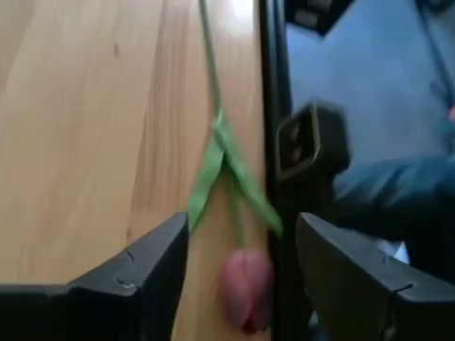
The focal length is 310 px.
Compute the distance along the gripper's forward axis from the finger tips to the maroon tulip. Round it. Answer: 5 cm in the pointing direction.
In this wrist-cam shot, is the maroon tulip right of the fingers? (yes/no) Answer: yes
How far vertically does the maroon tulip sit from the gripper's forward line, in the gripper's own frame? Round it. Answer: The maroon tulip is 6 cm down.
